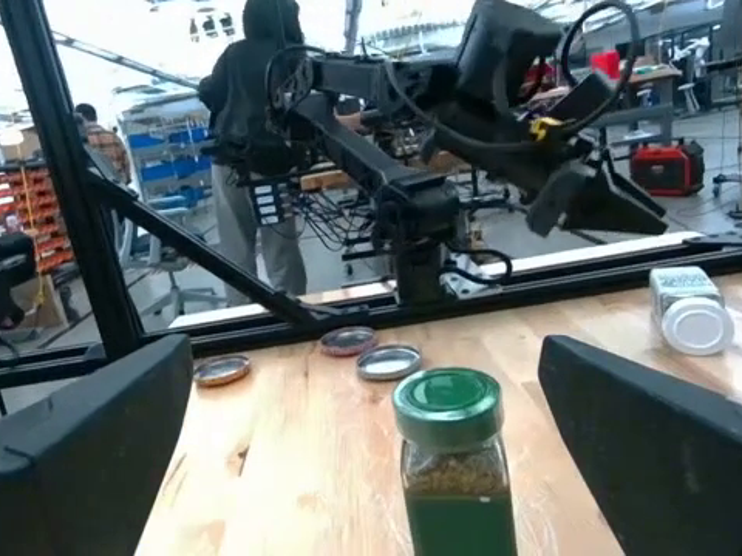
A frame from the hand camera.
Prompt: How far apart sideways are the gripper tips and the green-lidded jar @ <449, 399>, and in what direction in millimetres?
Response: right 41

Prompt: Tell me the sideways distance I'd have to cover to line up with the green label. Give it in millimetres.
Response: right 46

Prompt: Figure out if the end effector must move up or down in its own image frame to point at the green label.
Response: down

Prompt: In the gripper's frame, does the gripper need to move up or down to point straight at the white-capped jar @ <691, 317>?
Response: down

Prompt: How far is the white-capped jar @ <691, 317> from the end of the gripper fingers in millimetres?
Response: 394

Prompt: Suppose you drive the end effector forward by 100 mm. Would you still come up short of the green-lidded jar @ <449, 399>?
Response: nope

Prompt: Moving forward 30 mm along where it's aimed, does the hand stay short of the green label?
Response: yep

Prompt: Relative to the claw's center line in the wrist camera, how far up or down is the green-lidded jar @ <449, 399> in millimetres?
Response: down 62

